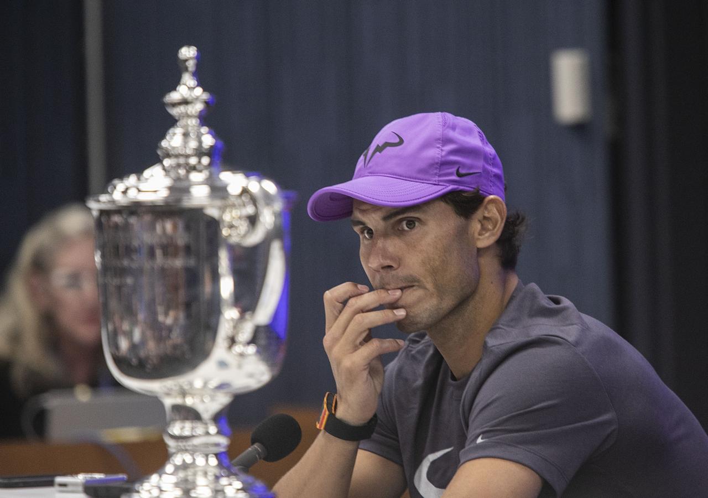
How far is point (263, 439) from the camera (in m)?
9.360
